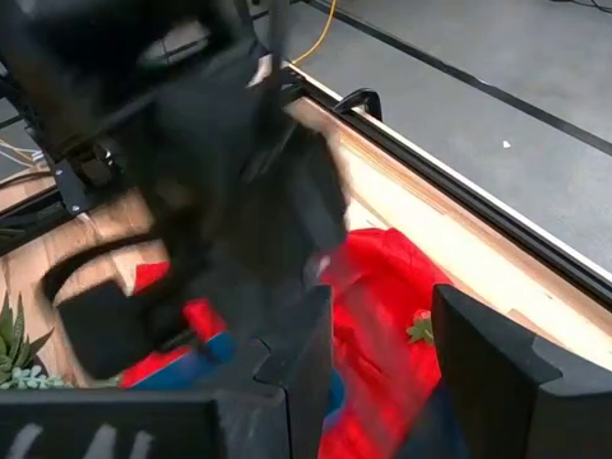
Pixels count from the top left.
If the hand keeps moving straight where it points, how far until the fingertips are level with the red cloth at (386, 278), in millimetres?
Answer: Approx. 341 mm.
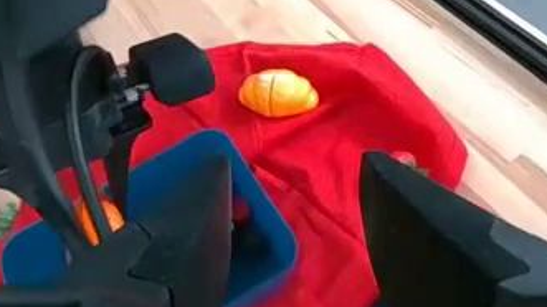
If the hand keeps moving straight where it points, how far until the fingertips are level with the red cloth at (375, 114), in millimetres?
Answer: Approx. 334 mm.
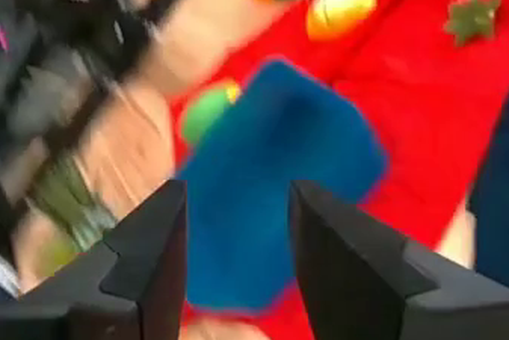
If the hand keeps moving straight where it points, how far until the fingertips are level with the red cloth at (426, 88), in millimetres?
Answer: Approx. 260 mm.
